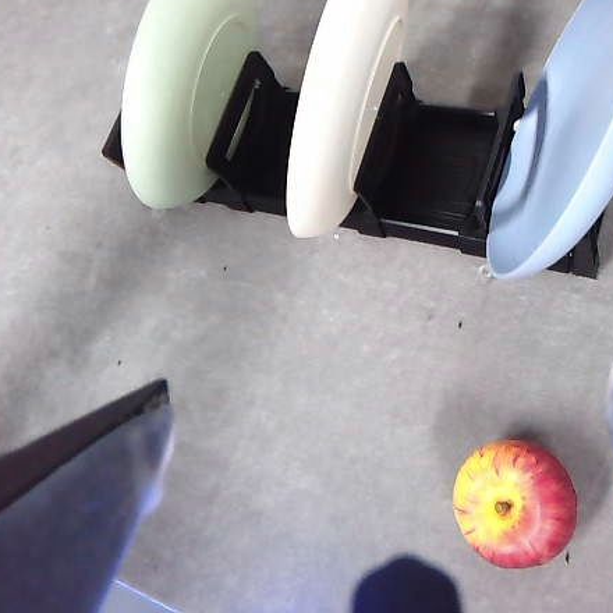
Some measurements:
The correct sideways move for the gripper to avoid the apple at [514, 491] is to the left.
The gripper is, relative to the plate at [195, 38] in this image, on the right.
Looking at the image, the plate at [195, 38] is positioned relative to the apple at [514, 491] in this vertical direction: up.
